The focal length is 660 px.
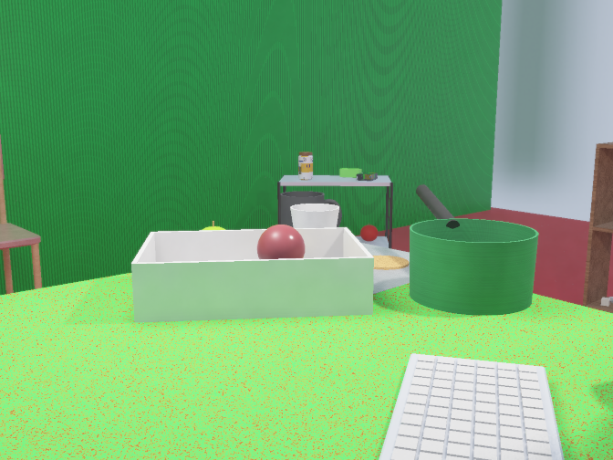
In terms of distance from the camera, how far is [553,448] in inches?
19.47

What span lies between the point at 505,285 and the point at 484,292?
2.8 cm

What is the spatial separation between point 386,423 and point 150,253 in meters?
0.496

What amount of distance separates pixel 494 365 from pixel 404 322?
0.178m

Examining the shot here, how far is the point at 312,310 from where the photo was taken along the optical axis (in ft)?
2.732

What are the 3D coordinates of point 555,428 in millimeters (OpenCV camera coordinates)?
(197, 157, 525)

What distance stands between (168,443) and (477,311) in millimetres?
459

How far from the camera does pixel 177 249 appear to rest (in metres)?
0.994

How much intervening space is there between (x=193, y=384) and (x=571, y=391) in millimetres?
359

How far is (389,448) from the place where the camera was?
49.3 centimetres

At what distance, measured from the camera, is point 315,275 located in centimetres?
82.4

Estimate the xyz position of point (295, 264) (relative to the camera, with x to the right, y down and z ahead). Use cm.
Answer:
(-1.4, 4.3, 81.8)

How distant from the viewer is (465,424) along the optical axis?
524 mm

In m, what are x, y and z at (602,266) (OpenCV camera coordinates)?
(1.038, 0.130, 2.326)

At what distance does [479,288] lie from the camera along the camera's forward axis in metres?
0.833

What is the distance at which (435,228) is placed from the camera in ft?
3.207

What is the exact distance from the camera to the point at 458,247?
829mm
